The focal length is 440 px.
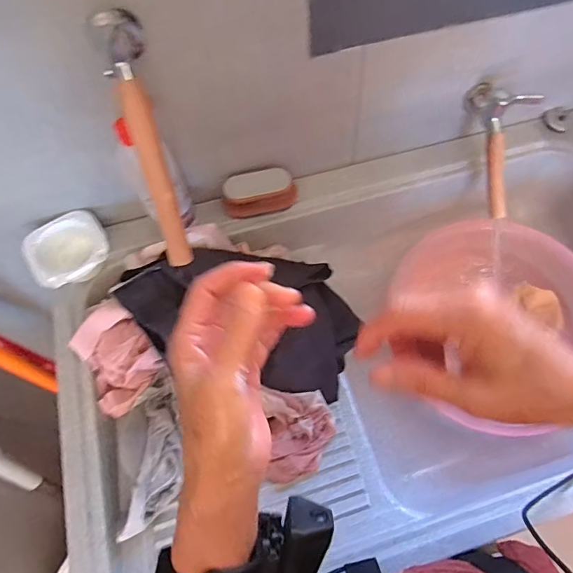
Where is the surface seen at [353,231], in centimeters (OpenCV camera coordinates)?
(12.7, -10.1, 80.2)

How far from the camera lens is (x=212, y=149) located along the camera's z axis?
2.036 feet

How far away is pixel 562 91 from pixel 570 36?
11.0 cm

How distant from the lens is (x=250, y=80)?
1.815 ft

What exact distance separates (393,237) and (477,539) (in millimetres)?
497

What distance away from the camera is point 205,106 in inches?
22.72

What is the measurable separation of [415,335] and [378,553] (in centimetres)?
38.7

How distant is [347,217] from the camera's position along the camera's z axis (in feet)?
2.597

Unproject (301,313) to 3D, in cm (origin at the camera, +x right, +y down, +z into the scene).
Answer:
(1.1, 1.8, 27.8)

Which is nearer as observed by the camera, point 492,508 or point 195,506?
point 195,506

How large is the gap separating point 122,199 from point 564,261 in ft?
2.351

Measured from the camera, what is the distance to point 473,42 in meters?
0.605

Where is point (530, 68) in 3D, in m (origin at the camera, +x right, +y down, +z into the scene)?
(0.521, -0.463, 0.888)

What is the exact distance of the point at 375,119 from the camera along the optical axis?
0.701m

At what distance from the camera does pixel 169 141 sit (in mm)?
597

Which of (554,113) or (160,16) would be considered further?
(554,113)

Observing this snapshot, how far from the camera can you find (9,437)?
911 millimetres

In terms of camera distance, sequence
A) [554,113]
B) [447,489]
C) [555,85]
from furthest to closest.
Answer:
[555,85] > [554,113] > [447,489]

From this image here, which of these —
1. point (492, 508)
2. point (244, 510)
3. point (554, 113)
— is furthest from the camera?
point (554, 113)

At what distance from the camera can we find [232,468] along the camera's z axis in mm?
236

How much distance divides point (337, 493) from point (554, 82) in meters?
0.916

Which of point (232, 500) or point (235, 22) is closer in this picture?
point (232, 500)

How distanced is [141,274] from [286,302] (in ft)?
1.206
